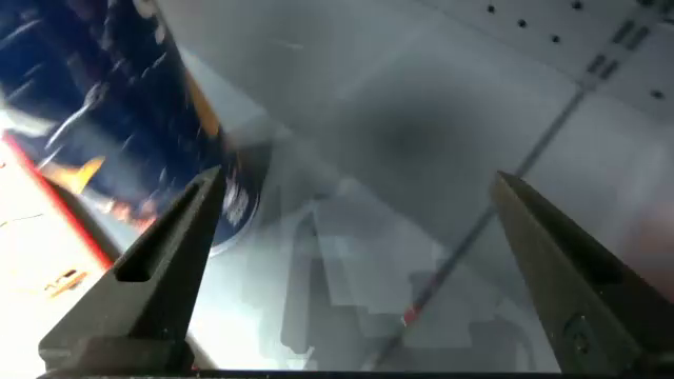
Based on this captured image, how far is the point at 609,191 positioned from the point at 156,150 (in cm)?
25.8

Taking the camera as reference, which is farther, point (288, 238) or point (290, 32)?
point (290, 32)

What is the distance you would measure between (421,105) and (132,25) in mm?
187

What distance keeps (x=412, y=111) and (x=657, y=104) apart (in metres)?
0.17

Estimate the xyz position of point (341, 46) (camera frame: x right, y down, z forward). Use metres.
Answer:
(0.005, -0.114, 0.277)

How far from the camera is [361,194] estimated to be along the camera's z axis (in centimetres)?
21.8

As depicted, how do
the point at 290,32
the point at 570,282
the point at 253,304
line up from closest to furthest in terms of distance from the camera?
the point at 570,282
the point at 253,304
the point at 290,32

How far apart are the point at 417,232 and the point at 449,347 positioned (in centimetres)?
6.4

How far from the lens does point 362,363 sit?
0.18 m

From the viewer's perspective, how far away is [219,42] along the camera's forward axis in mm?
289

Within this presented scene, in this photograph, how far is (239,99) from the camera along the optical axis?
257 mm

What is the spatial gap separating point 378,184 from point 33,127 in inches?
6.62

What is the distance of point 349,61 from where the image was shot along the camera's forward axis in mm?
268

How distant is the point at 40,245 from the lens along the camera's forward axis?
21.2 cm

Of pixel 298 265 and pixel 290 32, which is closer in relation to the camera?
pixel 298 265

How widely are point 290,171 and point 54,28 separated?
0.15 m

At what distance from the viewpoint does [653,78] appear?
0.745 feet

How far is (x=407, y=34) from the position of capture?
0.28 metres

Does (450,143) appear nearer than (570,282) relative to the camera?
No

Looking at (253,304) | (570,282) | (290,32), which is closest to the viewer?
(570,282)

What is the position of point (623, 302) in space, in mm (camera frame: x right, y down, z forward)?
(58, 23, 69)

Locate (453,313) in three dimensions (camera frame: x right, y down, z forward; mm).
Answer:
(64, 67, 186)

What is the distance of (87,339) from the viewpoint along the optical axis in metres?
0.06
